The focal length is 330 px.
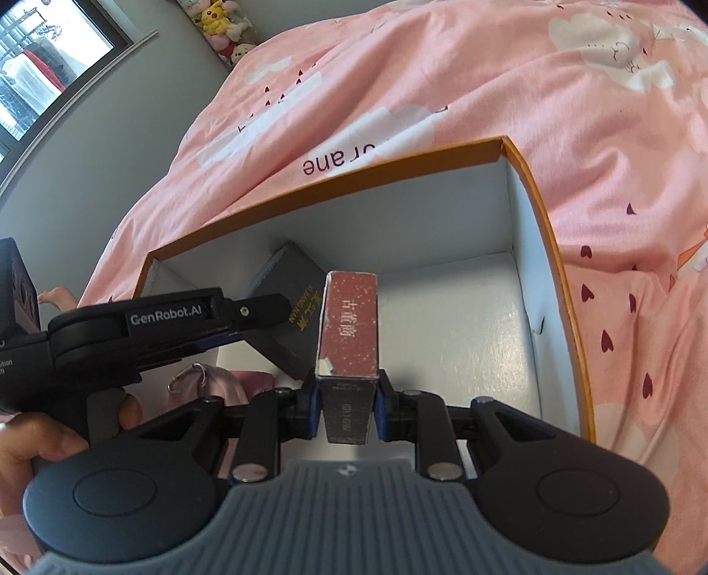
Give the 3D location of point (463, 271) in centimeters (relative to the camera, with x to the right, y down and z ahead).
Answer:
(9.2, -2.2, 25.4)

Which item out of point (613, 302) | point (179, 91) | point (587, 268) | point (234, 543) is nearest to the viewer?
point (234, 543)

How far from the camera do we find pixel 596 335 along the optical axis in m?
0.179

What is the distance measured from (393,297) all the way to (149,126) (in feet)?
5.285

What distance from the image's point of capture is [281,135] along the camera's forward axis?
1.144ft

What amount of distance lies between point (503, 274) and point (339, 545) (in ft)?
0.784

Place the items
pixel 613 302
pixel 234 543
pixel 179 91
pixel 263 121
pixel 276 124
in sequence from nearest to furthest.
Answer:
pixel 234 543
pixel 613 302
pixel 276 124
pixel 263 121
pixel 179 91

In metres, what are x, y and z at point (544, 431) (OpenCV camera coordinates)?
(0.047, 0.032, 0.064)

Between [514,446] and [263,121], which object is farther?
[263,121]

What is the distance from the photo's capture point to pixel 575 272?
21.0 centimetres

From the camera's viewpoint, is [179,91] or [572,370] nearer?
[572,370]

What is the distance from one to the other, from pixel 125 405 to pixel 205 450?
0.116 metres

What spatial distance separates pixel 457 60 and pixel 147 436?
1.291 ft

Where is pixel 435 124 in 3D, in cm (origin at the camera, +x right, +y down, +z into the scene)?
(8.1, -16.2, 27.0)

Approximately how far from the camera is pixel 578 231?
21.5cm

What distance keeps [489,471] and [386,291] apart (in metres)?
0.228

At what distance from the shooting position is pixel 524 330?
0.705 feet

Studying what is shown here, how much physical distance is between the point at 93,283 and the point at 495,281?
585 mm

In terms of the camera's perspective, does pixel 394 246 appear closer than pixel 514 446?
No

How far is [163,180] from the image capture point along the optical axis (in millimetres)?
479

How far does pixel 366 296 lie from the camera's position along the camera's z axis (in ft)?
0.421

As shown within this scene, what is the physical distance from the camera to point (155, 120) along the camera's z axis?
4.109 ft

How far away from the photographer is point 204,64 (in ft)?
4.688
